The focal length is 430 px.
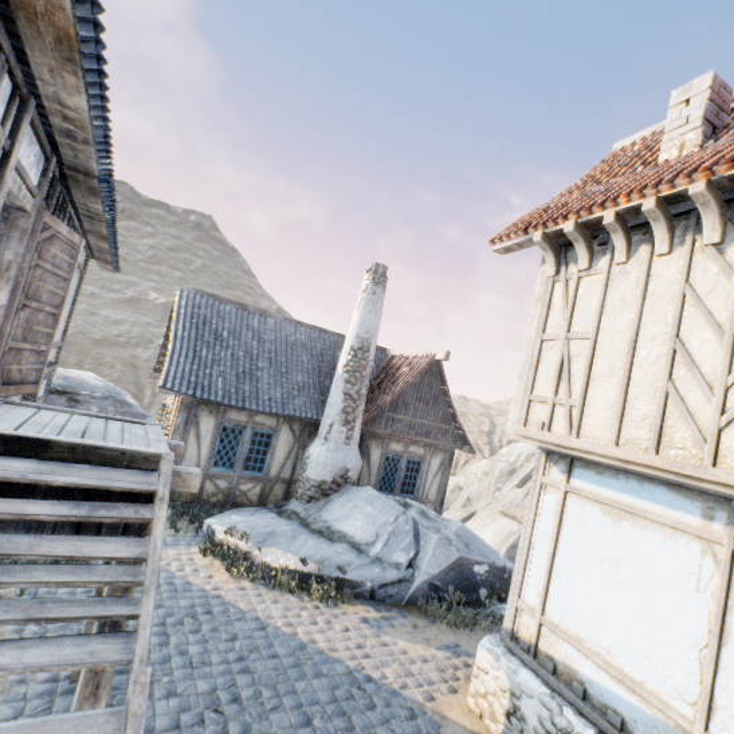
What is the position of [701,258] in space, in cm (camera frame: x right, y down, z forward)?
(358, -117, 451)

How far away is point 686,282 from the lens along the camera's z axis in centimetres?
456

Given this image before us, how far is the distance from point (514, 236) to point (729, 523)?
454 cm

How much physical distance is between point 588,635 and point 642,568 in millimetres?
1134

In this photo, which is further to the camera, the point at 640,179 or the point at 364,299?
the point at 364,299

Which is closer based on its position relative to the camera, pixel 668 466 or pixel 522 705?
pixel 668 466

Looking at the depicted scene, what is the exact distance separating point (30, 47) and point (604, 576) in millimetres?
7426

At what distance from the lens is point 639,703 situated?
4.58 m

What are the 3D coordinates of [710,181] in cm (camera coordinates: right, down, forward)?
(345, -186, 422)

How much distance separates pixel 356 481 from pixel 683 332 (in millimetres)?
9857

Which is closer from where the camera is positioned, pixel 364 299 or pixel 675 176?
pixel 675 176

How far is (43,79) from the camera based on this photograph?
3354 mm

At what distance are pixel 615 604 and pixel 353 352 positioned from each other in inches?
353

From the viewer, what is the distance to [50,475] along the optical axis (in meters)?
3.48

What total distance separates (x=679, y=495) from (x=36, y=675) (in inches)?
301

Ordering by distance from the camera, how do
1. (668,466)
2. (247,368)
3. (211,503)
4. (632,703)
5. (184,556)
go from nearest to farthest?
(668,466)
(632,703)
(184,556)
(211,503)
(247,368)

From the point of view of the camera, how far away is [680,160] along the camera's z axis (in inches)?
204

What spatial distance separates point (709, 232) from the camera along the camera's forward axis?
4403 millimetres

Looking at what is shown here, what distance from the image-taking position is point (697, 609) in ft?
14.2

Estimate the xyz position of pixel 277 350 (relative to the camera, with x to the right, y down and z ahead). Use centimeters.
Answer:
(-287, -52, 1382)

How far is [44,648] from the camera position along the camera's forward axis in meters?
2.70

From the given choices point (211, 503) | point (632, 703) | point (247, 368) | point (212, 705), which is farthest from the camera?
point (247, 368)

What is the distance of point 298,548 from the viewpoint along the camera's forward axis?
987 cm
